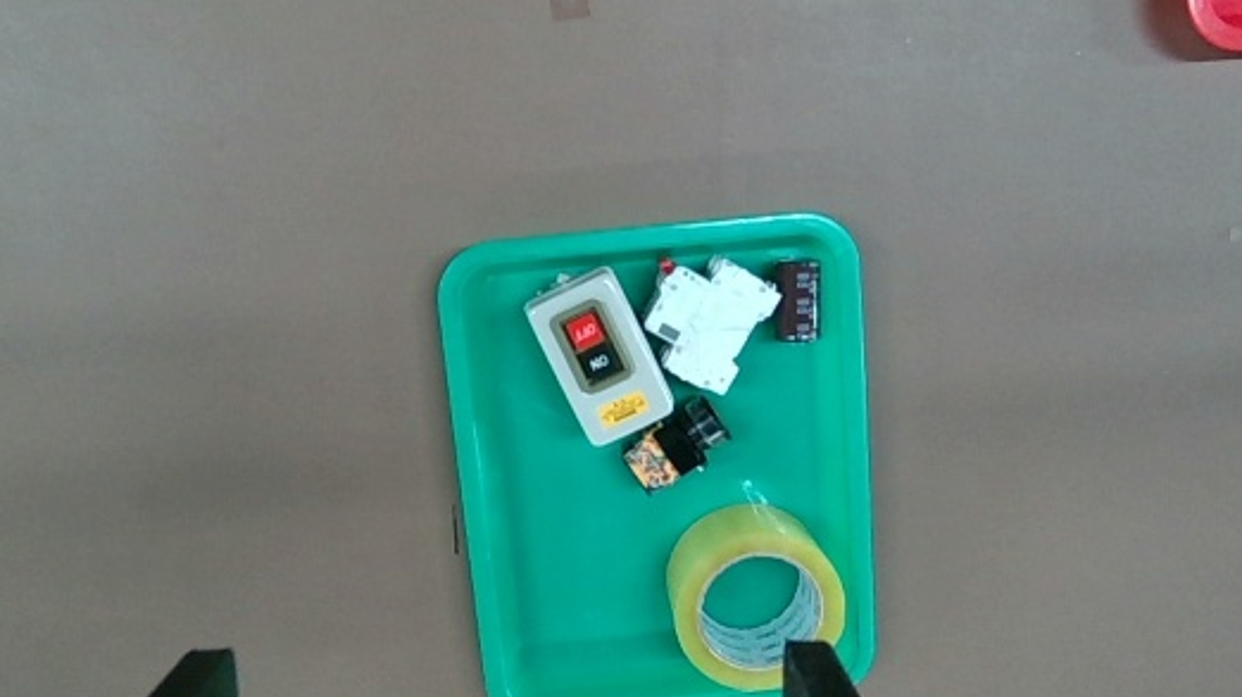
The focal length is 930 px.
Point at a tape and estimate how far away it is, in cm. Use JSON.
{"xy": [734, 655], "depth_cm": 61.3}
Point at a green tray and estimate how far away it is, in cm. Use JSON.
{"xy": [569, 543], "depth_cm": 63.4}
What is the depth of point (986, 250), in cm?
60.5
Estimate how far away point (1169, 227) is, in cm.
60.6
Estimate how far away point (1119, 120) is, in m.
0.592
